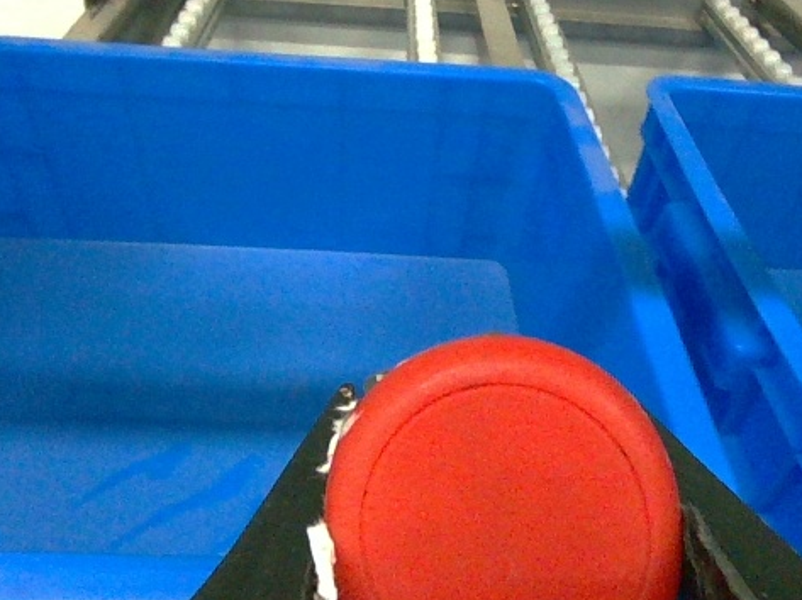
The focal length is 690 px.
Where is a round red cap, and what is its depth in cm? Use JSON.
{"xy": [506, 507], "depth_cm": 6.8}
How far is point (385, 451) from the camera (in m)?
0.068
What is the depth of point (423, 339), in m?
0.467
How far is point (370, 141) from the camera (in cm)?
45.1
